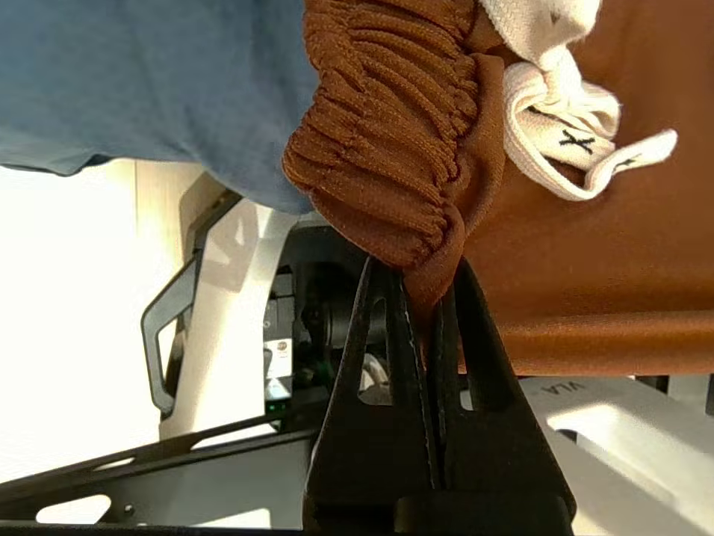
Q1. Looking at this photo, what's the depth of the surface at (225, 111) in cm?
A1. around 19.2 cm

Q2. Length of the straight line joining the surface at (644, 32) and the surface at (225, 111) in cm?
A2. around 15.9 cm

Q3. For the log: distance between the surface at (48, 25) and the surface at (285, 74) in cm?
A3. around 7.8 cm

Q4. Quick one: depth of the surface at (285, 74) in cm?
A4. around 18.5 cm

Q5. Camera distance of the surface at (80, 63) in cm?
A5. around 17.3 cm

